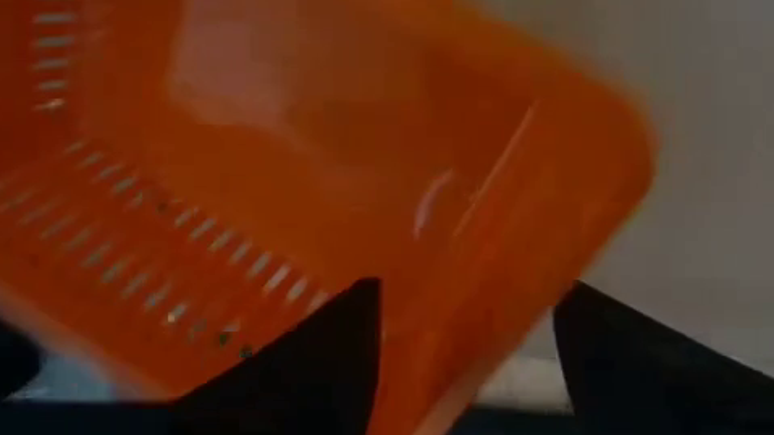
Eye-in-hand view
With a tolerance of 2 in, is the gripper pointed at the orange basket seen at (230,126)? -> no
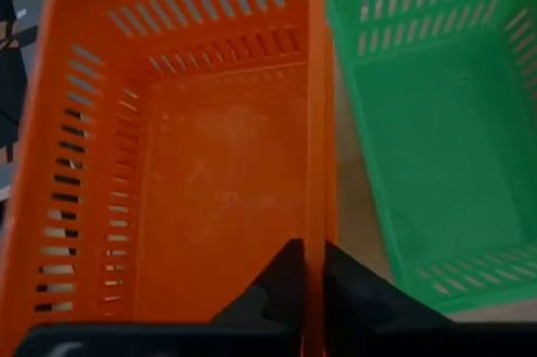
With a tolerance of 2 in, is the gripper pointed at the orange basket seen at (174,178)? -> no
